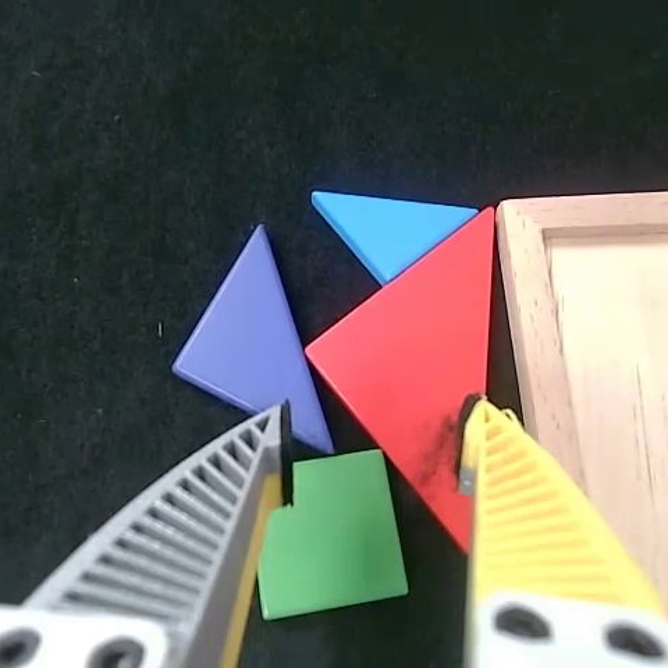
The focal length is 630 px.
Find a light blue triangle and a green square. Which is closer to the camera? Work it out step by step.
Light blue triangle: pixel (391, 228), depth ~ 17.7 cm
Green square: pixel (326, 535), depth ~ 15.3 cm
Compare the depths: 15.3 < 17.7
Closer: green square
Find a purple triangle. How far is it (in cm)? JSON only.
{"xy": [248, 341], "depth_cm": 16.6}
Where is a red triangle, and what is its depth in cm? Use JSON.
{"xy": [416, 369], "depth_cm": 16.5}
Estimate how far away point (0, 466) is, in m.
0.167
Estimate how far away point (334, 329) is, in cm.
16.8
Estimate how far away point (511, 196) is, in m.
0.186
